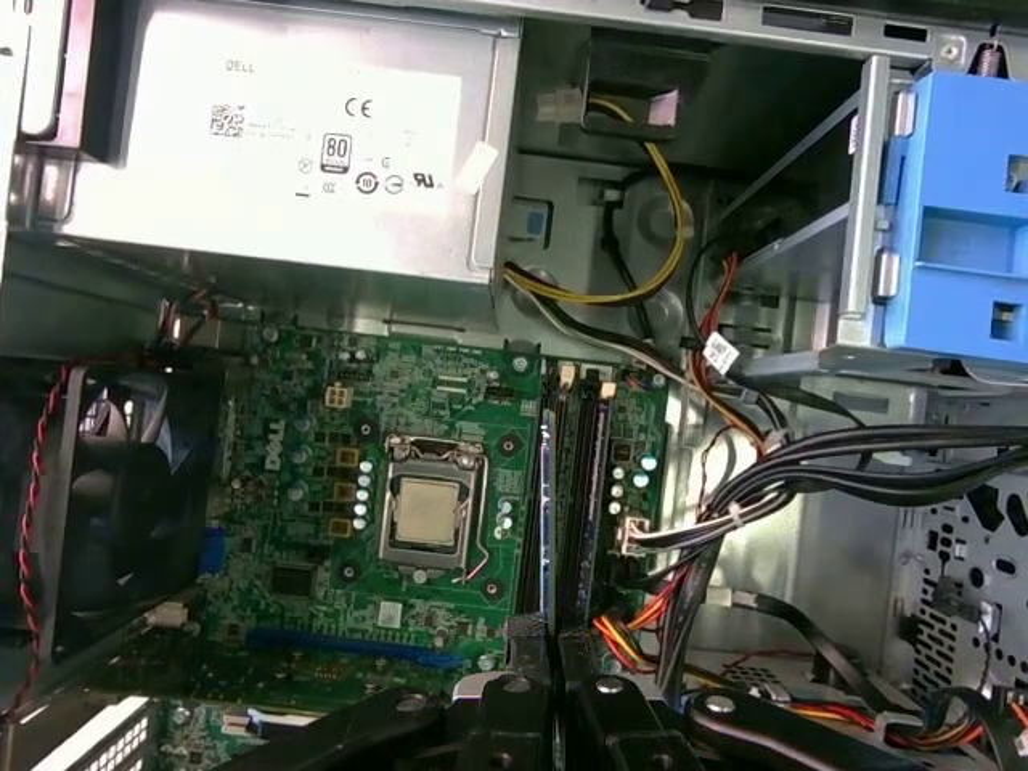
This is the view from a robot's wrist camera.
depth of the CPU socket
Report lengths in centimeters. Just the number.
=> 32.6
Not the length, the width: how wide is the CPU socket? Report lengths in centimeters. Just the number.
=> 5.1
